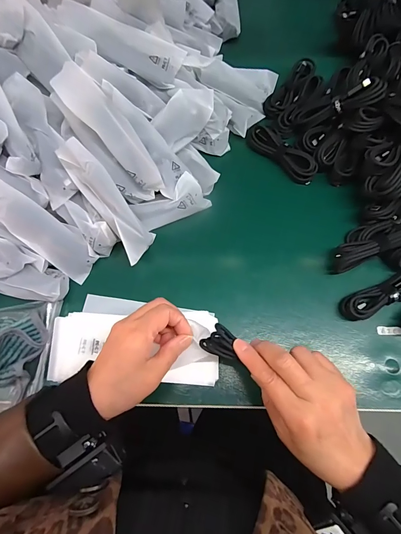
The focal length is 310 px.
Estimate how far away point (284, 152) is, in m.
0.416
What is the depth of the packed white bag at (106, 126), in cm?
34.6
